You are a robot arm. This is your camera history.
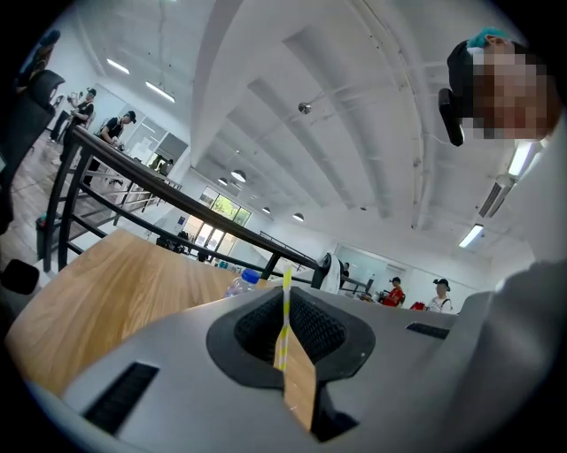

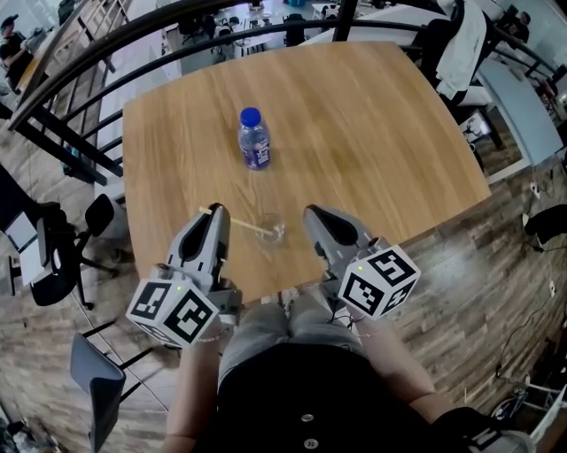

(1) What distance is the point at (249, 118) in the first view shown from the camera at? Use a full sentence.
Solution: Along the camera's viewing axis, the point at (249, 118) in the first view shown is 335 centimeters out.
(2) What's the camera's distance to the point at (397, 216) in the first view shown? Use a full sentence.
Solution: The camera sees the point at (397, 216) in the first view shown at a depth of 412 centimeters.
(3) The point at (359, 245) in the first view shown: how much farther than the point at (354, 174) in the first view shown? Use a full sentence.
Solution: With the point at (354, 174) in the first view shown set to zero depth, the point at (359, 245) in the first view shown sits at 122 centimeters.
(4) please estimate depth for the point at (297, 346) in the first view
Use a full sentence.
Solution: Judging by eye, the point at (297, 346) in the first view is 38 centimeters from the camera.
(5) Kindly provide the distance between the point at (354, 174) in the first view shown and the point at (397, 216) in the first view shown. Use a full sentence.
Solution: In the real scene, the point at (354, 174) in the first view shown and the point at (397, 216) in the first view shown are separated by 244 centimeters, point to point.
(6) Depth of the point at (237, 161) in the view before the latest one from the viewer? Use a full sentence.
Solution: The z-distance from the camera to the point at (237, 161) in the view before the latest one is 568 centimeters.
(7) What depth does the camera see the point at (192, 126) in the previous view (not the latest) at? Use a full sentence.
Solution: The distance between the lens and the point at (192, 126) in the previous view (not the latest) is 210 centimeters.
